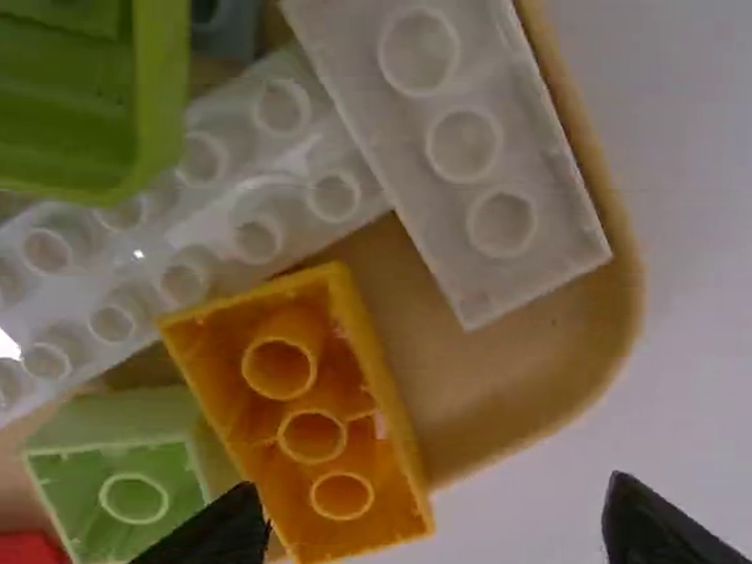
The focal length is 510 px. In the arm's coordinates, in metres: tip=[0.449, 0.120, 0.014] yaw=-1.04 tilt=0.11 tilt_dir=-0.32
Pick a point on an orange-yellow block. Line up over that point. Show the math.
Orange-yellow block: pixel (313, 417)
Spot straight below the gripper: (425, 438)
Error right in the picture ≈ -0.023 m
Error up in the picture ≈ 0.011 m
Picture right, in the arm's axes = (cos(yaw), sin(yaw)) = (cos(-1.04), sin(-1.04)) = (0.506, -0.862)
Picture up, in the arm's axes = (-sin(yaw), cos(yaw)) = (0.862, 0.506)
Move = error right × picture right + error up × picture up = -0.023 × (0.506, -0.862) + 0.011 × (0.862, 0.506) = (-0.002, 0.025) m
Target = tip + move = (0.449, 0.120) + (-0.002, 0.025) = (0.447, 0.145) m
Length of the move = √((-0.002)² + 0.025²) = 0.025 m
Lined up before moving (within 0.02 m)? 0.025 ≥ 0.02, so no
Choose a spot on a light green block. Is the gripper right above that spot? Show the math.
Light green block: pixel (125, 487)
Spot straight below the gripper: (425, 438)
Error right in the picture ≈ -0.062 m
Error up in the picture ≈ -0.002 m
Picture right, in the arm's axes = (cos(yaw), sin(yaw)) = (cos(-1.04), sin(-1.04)) = (0.506, -0.862)
Picture up, in the arm's axes = (-sin(yaw), cos(yaw)) = (0.862, 0.506)
Move = error right × picture right + error up × picture up = -0.062 × (0.506, -0.862) + (-0.002) × (0.862, 0.506) = (-0.033, 0.052) m
Target = tip + move = (0.449, 0.120) + (-0.033, 0.052) = (0.416, 0.172) m
Length of the move = √((-0.033)² + 0.052²) = 0.062 m
Lined up (within 0.02 m)? 0.062 ≥ 0.02, so no
